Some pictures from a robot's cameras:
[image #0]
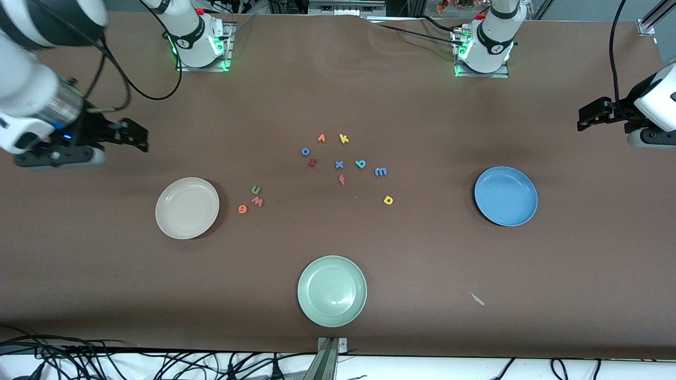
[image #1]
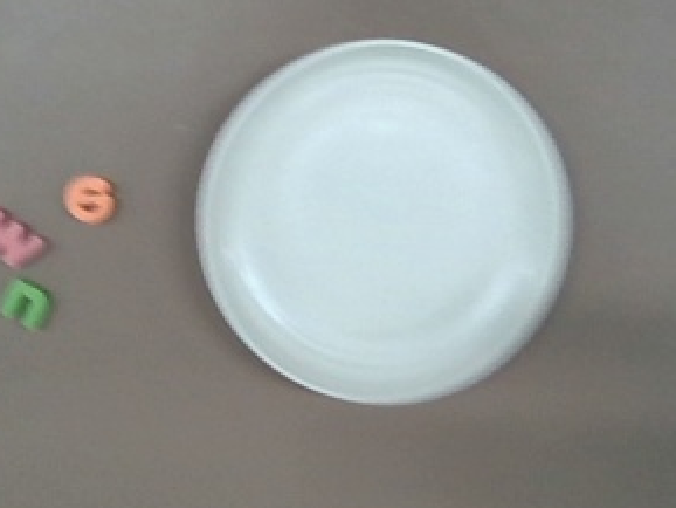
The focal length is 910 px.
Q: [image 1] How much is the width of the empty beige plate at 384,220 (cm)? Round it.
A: 20
